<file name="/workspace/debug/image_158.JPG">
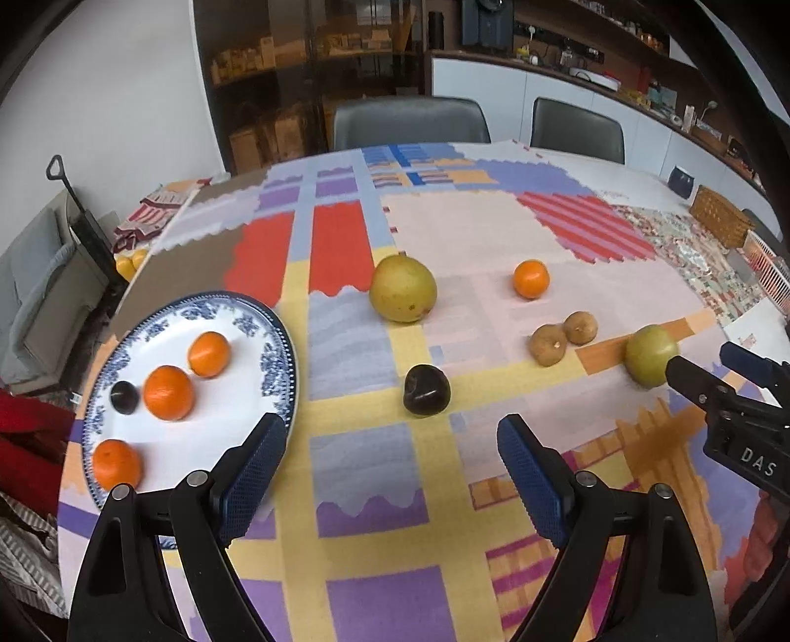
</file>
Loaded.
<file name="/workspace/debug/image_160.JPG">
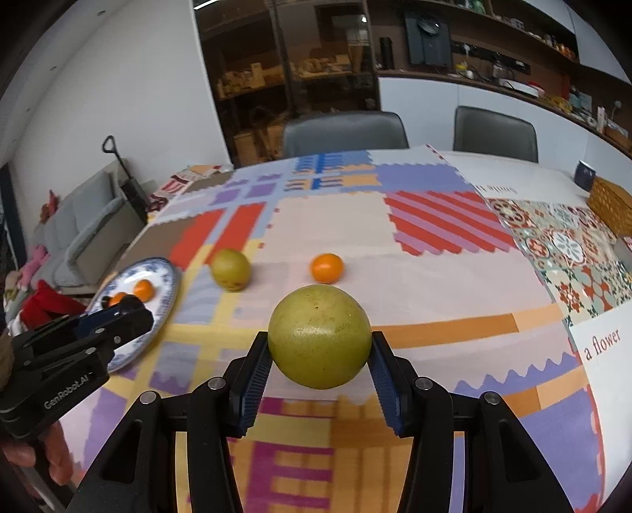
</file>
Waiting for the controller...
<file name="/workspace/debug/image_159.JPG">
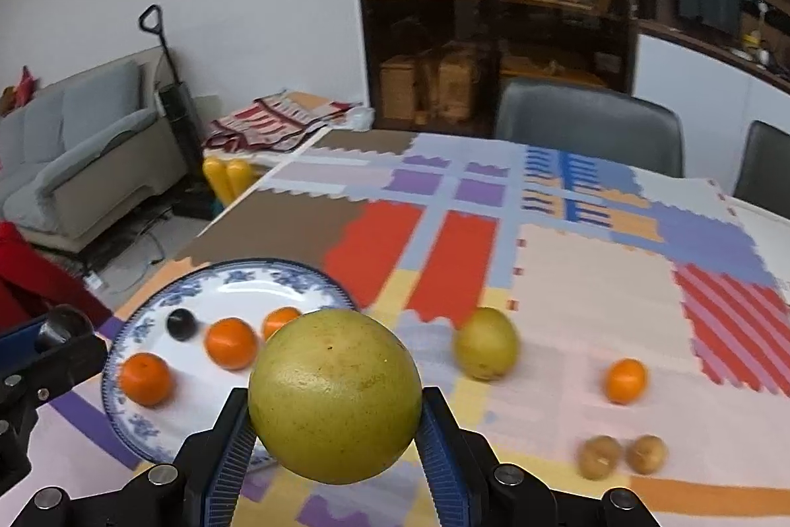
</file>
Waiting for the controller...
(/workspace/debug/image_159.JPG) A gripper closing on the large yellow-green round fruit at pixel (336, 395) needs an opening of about 45 mm.
